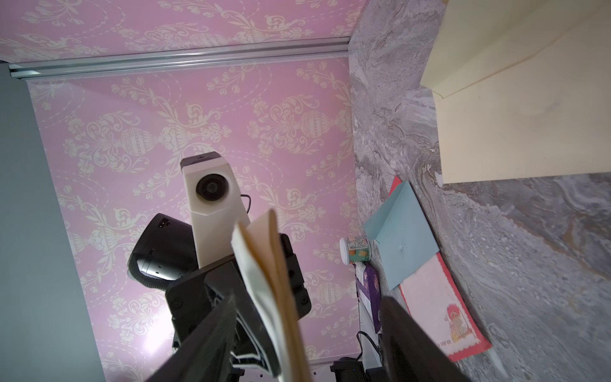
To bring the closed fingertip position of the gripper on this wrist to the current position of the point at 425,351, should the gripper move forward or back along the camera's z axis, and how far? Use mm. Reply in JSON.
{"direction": "back", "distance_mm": 30}

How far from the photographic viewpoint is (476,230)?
225 mm

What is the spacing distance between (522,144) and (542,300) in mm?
116

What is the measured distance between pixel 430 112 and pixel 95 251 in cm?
101.0

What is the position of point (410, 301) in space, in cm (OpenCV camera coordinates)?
(18.5, 18.8, 37.8)

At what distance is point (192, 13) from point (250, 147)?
333 mm

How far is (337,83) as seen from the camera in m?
0.680

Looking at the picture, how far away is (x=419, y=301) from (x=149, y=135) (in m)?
0.821

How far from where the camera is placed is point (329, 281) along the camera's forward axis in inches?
30.46

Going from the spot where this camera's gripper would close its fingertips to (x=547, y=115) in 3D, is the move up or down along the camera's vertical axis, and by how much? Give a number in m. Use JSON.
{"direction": "up", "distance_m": 0.098}

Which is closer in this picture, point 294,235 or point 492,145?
point 492,145

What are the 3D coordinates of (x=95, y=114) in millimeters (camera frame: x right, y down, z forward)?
(-649, -210, 660)

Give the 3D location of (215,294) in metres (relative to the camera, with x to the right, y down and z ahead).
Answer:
(-0.062, 0.069, 0.147)

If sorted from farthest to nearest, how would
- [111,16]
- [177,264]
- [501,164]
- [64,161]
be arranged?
1. [64,161]
2. [111,16]
3. [177,264]
4. [501,164]

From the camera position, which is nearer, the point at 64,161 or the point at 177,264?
the point at 177,264

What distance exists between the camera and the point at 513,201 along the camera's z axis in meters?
0.184

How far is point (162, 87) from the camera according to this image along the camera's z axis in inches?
25.87

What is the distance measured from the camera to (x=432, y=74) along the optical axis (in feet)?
0.808

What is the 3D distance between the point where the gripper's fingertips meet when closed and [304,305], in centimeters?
10.4

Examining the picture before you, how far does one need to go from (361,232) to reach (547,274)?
490 millimetres

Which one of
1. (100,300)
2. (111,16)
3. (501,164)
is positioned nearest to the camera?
(501,164)

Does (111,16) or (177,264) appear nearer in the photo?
(177,264)

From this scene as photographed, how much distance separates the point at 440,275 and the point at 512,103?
0.204m

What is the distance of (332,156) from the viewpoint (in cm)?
71.1

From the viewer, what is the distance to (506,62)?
176 millimetres

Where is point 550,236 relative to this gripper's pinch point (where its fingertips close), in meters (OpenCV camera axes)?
(0.181, -0.017, 0.063)

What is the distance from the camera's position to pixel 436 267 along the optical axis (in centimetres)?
29.2
